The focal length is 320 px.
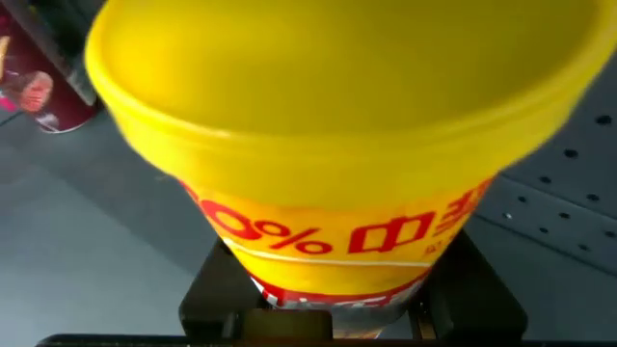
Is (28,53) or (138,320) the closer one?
(138,320)

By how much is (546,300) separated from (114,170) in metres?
0.344

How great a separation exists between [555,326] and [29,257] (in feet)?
1.189

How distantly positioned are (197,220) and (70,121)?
0.596ft

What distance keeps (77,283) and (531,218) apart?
317mm

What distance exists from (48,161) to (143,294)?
17.4 cm

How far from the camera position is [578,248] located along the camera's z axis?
0.208m

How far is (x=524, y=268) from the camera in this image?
0.214 metres

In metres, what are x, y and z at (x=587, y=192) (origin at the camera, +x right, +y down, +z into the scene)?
(0.159, 0.009, 0.181)

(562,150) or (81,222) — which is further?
(81,222)

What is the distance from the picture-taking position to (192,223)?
246 millimetres

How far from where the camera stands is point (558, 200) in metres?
0.195

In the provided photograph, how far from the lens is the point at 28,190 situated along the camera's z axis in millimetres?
270

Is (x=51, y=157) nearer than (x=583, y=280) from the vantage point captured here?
No

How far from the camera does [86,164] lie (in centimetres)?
28.4

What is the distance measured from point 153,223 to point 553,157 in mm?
273

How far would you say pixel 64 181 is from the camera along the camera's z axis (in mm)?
273

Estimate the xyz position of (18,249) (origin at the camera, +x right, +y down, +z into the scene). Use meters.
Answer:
(-0.219, 0.055, 0.237)

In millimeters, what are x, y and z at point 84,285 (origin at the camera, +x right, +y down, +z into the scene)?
(-157, 77, 219)

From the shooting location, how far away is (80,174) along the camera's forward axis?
0.908 feet

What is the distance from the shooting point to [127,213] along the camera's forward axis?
0.252 m
